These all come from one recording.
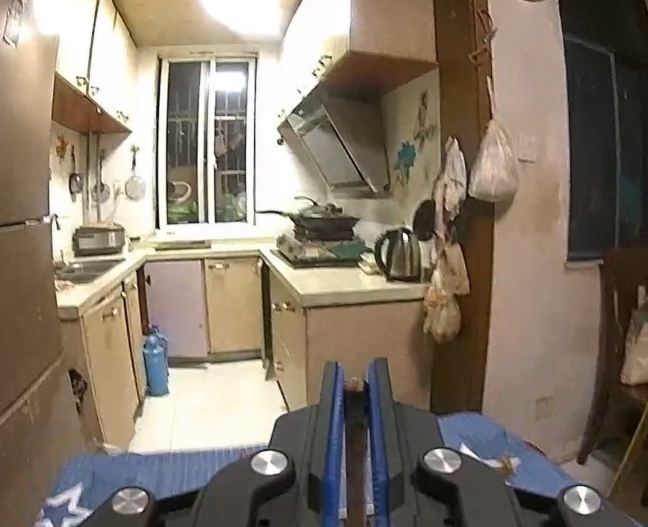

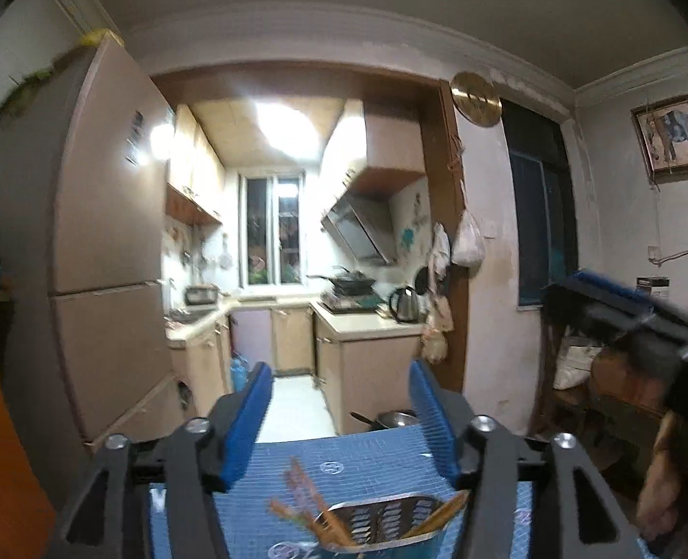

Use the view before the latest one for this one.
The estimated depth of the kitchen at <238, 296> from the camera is 2.95 m.
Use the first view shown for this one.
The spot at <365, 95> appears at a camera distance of 2.20 m.
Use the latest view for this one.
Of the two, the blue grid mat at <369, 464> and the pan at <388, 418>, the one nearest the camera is the blue grid mat.
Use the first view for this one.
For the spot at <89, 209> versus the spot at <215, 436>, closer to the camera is the spot at <215, 436>.
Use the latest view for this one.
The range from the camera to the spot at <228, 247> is 3.17 m.
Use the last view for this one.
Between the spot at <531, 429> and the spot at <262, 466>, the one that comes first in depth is the spot at <262, 466>.
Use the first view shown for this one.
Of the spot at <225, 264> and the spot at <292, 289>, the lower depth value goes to the spot at <292, 289>.
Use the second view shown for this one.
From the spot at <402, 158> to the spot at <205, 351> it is 1.64 m.
